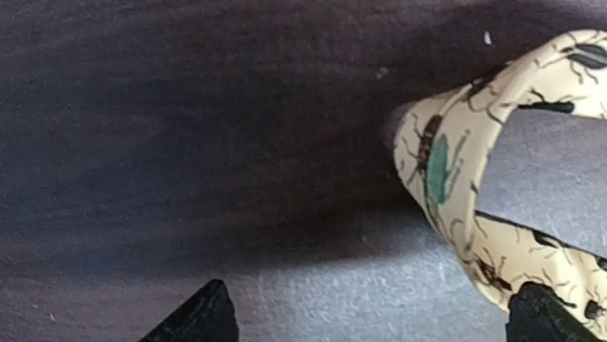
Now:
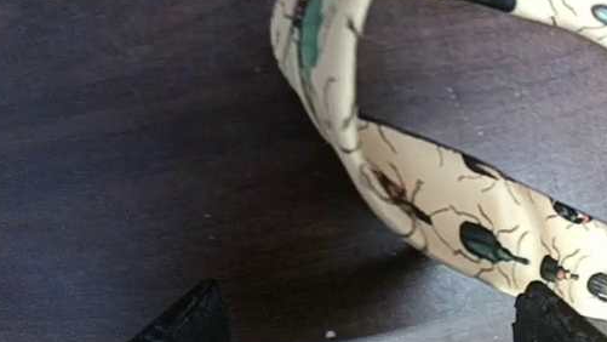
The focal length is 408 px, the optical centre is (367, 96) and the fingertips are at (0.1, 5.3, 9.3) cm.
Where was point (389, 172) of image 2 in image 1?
[484, 257]
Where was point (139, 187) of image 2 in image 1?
[290, 265]
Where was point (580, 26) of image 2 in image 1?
out of view
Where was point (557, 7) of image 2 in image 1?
[606, 107]
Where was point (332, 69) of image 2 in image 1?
[459, 214]
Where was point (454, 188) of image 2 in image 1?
[526, 259]
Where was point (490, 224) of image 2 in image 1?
[550, 282]
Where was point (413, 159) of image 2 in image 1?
[499, 241]
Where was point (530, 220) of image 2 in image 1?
[579, 275]
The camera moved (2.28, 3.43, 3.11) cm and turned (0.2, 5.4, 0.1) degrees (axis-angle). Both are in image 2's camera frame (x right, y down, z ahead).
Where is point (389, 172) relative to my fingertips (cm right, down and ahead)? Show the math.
In image 1: (484, 257)
Lens distortion: too large to triangulate
Estimated depth ≈ 10.1 cm
Right of the camera = (x - centre x) * depth / focal length = (389 - 367) * 10.1 / 408 = 0.5 cm
Down from the camera = (y - centre y) * depth / focal length = (172 - 96) * 10.1 / 408 = 1.9 cm
From the fingertips = (right, down, depth) - fingertips = (0.5, 1.9, 10.1) - (0.1, 5.3, 9.3) = (0.4, -3.4, 0.8) cm
Would the fingertips close on that exact spot? no
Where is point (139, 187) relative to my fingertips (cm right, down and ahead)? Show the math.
In image 1: (290, 265)
Lens distortion: too large to triangulate
Estimated depth ≈ 9.7 cm
Right of the camera ≈ -6.2 cm
Down from the camera ≈ 2.5 cm
From the fingertips = (right, down, depth) - fingertips = (-6.2, 2.5, 9.7) - (0.1, 5.3, 9.3) = (-6.3, -2.8, 0.4) cm
Would the fingertips close on that exact spot? no
